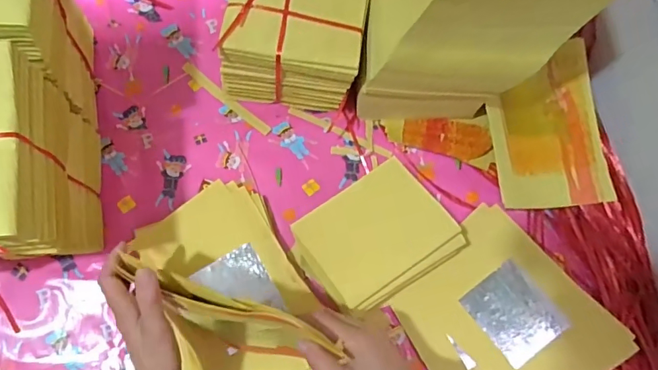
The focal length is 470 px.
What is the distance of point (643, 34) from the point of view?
667mm

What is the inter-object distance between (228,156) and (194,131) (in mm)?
60

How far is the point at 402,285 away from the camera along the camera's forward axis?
0.562 meters

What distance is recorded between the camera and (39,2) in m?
0.393

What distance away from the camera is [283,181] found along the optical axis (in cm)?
64.2

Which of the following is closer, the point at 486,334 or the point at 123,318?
the point at 123,318

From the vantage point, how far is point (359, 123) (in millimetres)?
678

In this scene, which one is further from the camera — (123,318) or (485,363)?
(485,363)

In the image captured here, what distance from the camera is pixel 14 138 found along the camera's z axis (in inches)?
13.88

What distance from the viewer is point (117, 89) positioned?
638mm

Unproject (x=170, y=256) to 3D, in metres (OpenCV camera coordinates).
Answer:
(-0.198, 0.089, 0.562)

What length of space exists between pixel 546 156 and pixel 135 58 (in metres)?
0.587

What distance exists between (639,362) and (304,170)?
18.62 inches

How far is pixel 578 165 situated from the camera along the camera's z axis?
0.681 meters

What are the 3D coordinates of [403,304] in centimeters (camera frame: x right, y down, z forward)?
(9.1, 15.5, 61.8)

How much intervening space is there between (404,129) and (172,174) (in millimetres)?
327

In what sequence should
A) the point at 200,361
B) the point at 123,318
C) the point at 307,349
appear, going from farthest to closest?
the point at 200,361, the point at 307,349, the point at 123,318

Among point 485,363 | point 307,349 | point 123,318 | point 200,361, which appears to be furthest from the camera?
point 485,363

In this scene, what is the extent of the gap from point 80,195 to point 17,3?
21.2 centimetres

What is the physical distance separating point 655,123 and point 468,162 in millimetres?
217

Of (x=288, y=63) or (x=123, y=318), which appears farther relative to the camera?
(x=288, y=63)

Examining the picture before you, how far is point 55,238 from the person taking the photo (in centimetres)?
40.9

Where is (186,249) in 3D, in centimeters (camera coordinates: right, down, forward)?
(-18.0, 8.1, 57.0)
